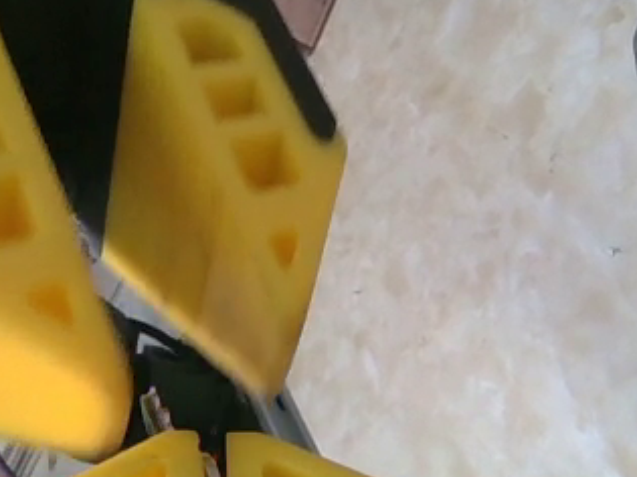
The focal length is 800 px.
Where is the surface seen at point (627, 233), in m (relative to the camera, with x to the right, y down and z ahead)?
(0.116, -0.003, 0.321)

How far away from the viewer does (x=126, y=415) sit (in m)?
0.093

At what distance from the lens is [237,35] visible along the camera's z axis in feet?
0.417

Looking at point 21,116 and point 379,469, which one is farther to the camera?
point 379,469

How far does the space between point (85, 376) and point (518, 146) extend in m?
0.326

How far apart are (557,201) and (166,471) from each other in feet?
0.987

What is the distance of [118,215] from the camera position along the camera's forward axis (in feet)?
0.476

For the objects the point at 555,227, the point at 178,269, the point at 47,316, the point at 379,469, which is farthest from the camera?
the point at 379,469

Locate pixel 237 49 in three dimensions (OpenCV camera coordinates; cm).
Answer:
(-1.3, -3.1, 12.7)

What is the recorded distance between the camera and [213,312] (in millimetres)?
119

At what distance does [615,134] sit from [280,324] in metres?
0.272

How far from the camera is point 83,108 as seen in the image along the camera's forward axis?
0.490 feet

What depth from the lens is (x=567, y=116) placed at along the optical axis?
0.367m

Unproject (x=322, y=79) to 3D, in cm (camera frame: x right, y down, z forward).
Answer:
(0.2, -11.6, 58.3)

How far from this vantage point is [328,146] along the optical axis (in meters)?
0.123

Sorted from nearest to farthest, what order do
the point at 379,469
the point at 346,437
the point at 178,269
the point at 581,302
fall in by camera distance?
the point at 178,269 < the point at 581,302 < the point at 379,469 < the point at 346,437

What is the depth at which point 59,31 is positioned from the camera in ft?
0.461

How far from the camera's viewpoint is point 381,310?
0.434 metres

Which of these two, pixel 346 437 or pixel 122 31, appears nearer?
pixel 122 31

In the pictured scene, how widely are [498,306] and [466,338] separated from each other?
22mm

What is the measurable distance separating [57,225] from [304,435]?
37.5 cm

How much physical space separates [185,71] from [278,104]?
0.015 meters

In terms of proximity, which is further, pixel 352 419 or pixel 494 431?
pixel 352 419
